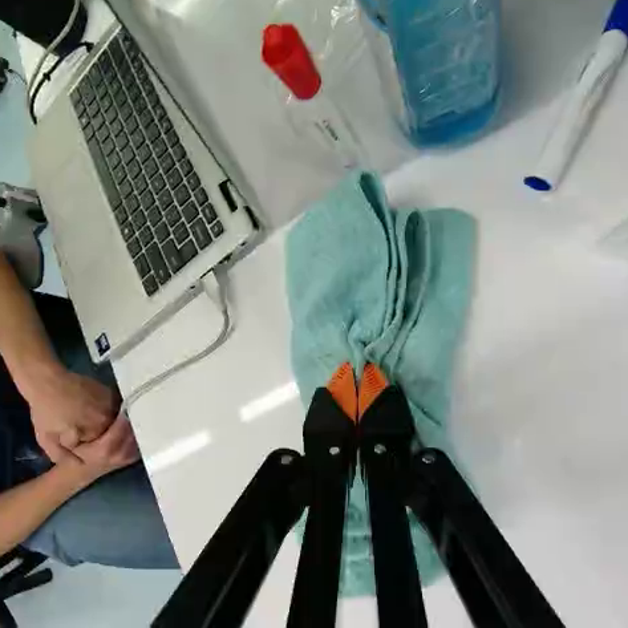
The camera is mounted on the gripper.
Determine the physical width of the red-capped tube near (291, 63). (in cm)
1.9cm

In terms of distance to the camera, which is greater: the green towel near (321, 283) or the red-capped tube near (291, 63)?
the green towel

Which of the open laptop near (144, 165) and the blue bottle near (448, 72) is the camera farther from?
the open laptop

